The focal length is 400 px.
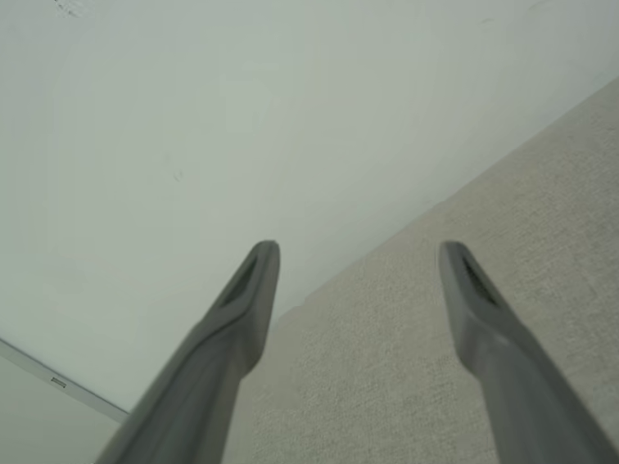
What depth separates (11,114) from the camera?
0.702 meters

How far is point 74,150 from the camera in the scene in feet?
2.344

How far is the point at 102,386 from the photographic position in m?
1.092

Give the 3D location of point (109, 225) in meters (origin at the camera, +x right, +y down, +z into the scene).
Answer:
(-0.370, -0.013, 0.786)

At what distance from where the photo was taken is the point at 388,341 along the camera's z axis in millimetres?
330

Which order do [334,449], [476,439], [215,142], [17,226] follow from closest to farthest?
[476,439]
[334,449]
[215,142]
[17,226]

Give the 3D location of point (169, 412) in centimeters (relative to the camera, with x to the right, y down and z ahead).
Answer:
(-2.2, 2.9, 6.7)

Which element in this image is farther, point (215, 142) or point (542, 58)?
point (215, 142)

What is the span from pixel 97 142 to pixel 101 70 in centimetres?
12.2

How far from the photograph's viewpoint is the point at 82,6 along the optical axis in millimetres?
584

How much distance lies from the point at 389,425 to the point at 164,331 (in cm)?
76.1

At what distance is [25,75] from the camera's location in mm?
658

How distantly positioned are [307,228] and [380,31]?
33.4 centimetres

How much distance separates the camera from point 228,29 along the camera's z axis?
559 mm

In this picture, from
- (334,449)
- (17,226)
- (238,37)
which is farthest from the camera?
(17,226)

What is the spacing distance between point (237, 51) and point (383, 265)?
367 millimetres

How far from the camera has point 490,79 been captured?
52.0cm

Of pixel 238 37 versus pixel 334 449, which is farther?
pixel 238 37

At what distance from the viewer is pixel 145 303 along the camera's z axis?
2.906 ft

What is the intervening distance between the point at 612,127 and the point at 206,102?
52.4cm

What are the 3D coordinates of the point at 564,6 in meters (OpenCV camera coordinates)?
(0.315, -0.282, 0.455)

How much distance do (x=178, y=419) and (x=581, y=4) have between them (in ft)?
1.999

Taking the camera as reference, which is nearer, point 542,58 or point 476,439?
point 476,439
